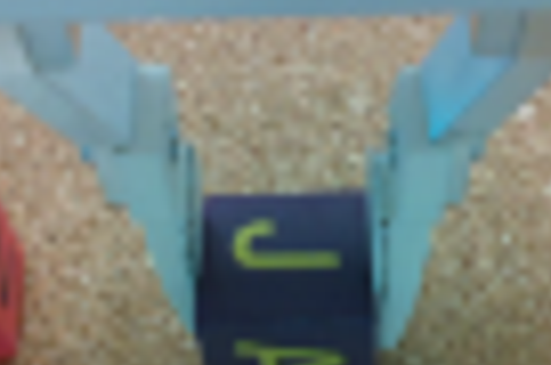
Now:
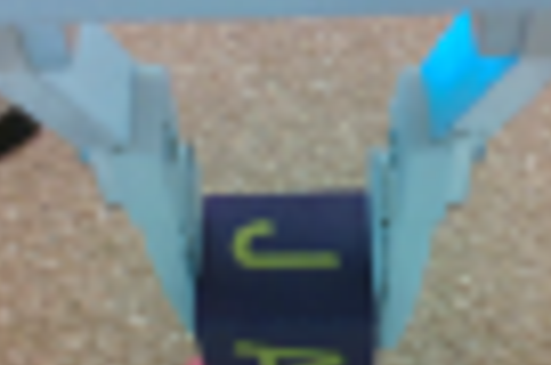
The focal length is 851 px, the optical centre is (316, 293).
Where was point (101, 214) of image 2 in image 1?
out of view
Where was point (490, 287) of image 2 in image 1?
[209, 88]
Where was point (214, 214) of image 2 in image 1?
moved
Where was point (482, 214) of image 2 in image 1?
[198, 26]
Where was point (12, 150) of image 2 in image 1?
out of view
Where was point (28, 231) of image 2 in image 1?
out of view
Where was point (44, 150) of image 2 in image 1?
out of view
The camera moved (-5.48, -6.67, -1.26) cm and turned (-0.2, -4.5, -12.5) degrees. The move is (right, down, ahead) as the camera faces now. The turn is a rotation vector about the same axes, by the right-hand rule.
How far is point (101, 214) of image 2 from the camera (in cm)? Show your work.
Match in image 1: out of view, so can't triangulate
Estimated depth: about 30.0 cm
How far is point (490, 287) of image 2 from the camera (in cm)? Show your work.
Match in image 1: (209, 88)
Lens distortion: small
With the camera's turn undone = (209, 88) rotated by (0.2, 4.5, 12.5) degrees = (323, 75)
Disparity in y = 75 - 287 = -212 px
Pixels from centre = 75 - 293 = -218 px
Depth = (focal length * move down - pixels from centre * move ahead) / disparity = (851 * (-6.67) - (-218) * (-1.26)) / (-212) = (-5676.17 - 274.68) / (-212) = -5950.85 / (-212) = 28.1 cm
